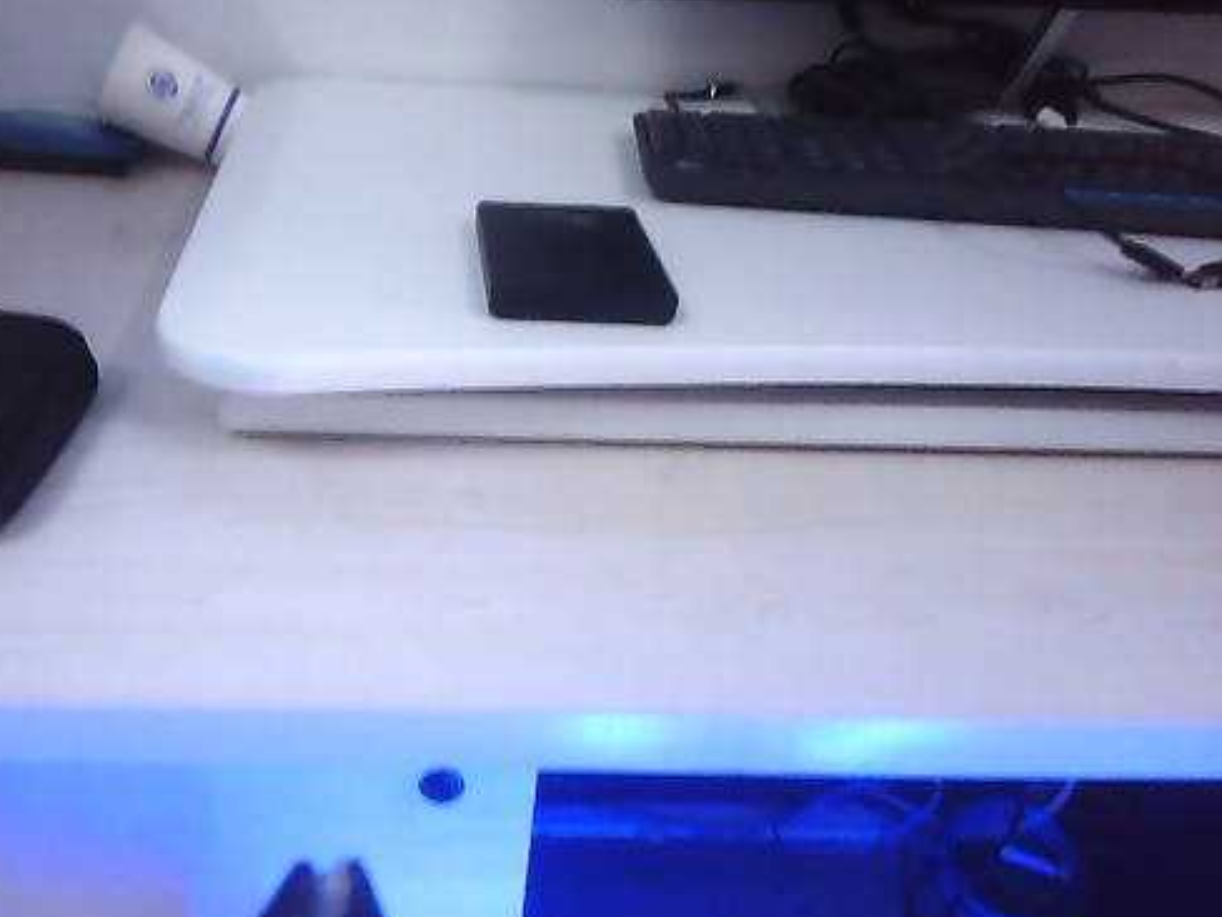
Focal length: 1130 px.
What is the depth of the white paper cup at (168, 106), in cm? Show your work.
Actual size ~ 6.4 cm
Opposite edges: (153, 141), (190, 56)
Size in pixels = sqrt((190 - 153)**2 + (141 - 56)**2) = 93 px
Depth = focal length * actual size / size in pixels = 1130 * 6.4 / 93 = 77.8 cm
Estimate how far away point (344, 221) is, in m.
0.577
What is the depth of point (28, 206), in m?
0.738
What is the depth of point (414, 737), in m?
0.370
